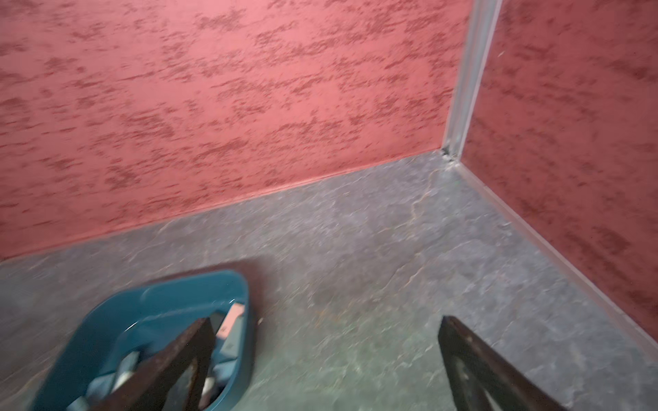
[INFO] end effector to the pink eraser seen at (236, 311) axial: 18.4 centimeters
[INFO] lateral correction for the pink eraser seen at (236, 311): left
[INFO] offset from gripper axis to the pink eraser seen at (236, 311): left 13.8 centimeters / down 21.3 centimeters
